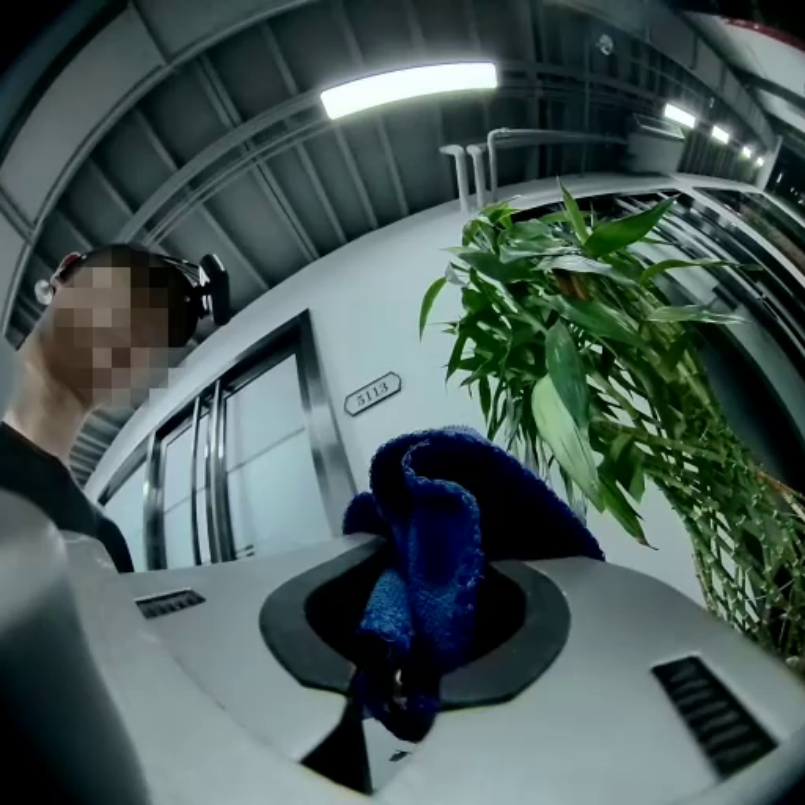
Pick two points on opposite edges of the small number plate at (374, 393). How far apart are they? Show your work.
True span ≈ 27.5 cm
Edge pixels: (344, 410), (400, 378)
Span in pixels = √((400 - 344)² + (410 - 378)²) = 64 px
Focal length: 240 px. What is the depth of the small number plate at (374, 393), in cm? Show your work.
Depth = focal length · true span / span in pixels = 240 · 27.5 / 64 = 103.1 cm
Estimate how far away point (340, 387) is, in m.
1.050
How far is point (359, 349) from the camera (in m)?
1.122
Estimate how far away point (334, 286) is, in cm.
145.9
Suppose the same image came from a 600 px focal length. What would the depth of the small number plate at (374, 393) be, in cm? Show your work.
Depth = focal length · true span / span in pixels = 600 · 27.5 / 64 = 257.8 cm
